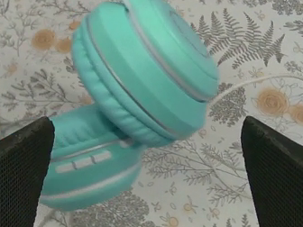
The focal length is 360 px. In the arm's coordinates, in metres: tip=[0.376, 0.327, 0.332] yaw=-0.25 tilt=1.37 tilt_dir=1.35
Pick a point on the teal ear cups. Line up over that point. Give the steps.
Teal ear cups: at (140, 76)
Spot straight below the gripper: (184, 219)
Gap right in the image ≈ -0.005 m
Gap up in the image ≈ 0.030 m
Image right, in the arm's axes = (cos(yaw), sin(yaw)) = (cos(-0.25), sin(-0.25)) = (0.969, -0.247)
Image up, in the arm's axes = (-sin(yaw), cos(yaw)) = (0.247, 0.969)
Move = gap right * image right + gap up * image up = -0.005 * (0.969, -0.247) + 0.030 * (0.247, 0.969) = (0.003, 0.030) m
Goal = tip + move = (0.376, 0.327) + (0.003, 0.030) = (0.379, 0.357) m
Distance to move = sqrt(0.003^2 + 0.030^2) = 0.030 m
Lined up to begin with (within 0.02 m)? 0.030 >= 0.02, so no
